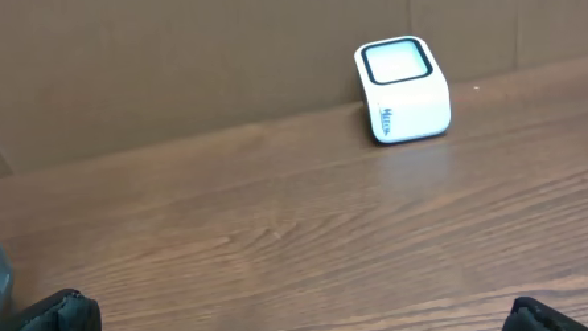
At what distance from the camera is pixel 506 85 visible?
56.9cm

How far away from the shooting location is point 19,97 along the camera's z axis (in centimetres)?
61.7

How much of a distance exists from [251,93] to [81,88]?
24.3 centimetres

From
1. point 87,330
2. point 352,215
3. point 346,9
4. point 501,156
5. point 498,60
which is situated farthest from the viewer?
point 498,60

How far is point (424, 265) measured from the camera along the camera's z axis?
329 millimetres

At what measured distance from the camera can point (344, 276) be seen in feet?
1.11

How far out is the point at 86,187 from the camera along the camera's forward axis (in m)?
0.56

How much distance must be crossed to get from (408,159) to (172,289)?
0.886ft

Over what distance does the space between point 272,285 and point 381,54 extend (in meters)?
0.32

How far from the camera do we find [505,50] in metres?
0.60

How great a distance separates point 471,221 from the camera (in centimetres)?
36.0

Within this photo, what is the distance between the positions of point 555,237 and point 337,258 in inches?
6.65

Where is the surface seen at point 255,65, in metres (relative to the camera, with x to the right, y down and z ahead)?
(-0.053, -0.139, 0.601)

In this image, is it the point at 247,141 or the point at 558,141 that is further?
the point at 247,141

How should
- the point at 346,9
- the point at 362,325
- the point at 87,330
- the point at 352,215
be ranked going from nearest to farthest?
the point at 87,330 → the point at 362,325 → the point at 352,215 → the point at 346,9

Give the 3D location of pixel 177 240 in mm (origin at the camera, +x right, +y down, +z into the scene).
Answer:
(-114, 73, 422)

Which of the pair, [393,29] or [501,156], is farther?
[393,29]

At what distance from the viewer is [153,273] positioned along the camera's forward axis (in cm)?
38.6

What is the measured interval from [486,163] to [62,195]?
0.51 meters

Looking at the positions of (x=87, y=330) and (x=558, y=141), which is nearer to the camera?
(x=87, y=330)

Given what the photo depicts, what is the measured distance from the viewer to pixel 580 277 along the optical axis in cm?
29.1

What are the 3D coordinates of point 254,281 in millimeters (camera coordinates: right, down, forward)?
(-32, 95, 352)

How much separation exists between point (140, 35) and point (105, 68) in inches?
2.87
